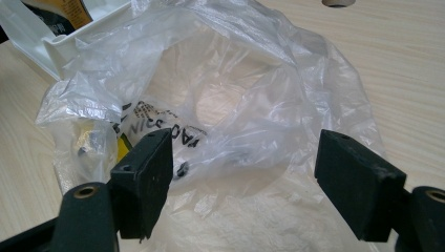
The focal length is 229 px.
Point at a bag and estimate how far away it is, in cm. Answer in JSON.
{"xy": [236, 79], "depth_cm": 27.9}
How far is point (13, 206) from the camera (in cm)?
22.2
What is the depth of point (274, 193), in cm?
18.4
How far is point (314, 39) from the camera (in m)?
0.231
